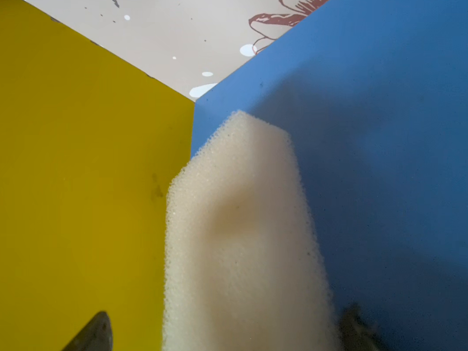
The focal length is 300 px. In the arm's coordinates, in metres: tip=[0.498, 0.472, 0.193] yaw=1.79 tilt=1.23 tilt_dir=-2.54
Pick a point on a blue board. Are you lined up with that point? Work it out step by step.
Blue board: at (467, 124)
Spot straight below the gripper: (238, 326)
Gap right in the image: about 0.079 m
Gap up in the image: about 0.047 m
Image right, in the arm's axes = (cos(yaw), sin(yaw)) = (cos(1.79), sin(1.79)) = (-0.217, 0.976)
Image up, in the arm's axes = (-sin(yaw), cos(yaw)) = (-0.976, -0.217)
Move = gap right * image right + gap up * image up = 0.079 * (-0.217, 0.976) + 0.047 * (-0.976, -0.217) = (-0.063, 0.067) m
Target = tip + move = (0.498, 0.472) + (-0.063, 0.067) = (0.435, 0.539) m
Distance to move = sqrt((-0.063)^2 + 0.067^2) = 0.092 m
Lined up (within 0.02 m)? 0.092 >= 0.02, so no
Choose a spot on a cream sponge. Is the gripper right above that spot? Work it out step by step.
Cream sponge: at (242, 262)
Spot straight below the gripper: (238, 326)
Gap right in the image: about 0.005 m
Gap up in the image: about 0.018 m
Image right, in the arm's axes = (cos(yaw), sin(yaw)) = (cos(1.79), sin(1.79)) = (-0.217, 0.976)
Image up, in the arm's axes = (-sin(yaw), cos(yaw)) = (-0.976, -0.217)
Move = gap right * image right + gap up * image up = 0.005 * (-0.217, 0.976) + 0.018 * (-0.976, -0.217) = (-0.019, 0.001) m
Target = tip + move = (0.498, 0.472) + (-0.019, 0.001) = (0.479, 0.473) m
Distance to move = sqrt((-0.019)^2 + 0.001^2) = 0.019 m
Lined up (within 0.02 m)? 0.019 < 0.02, so yes
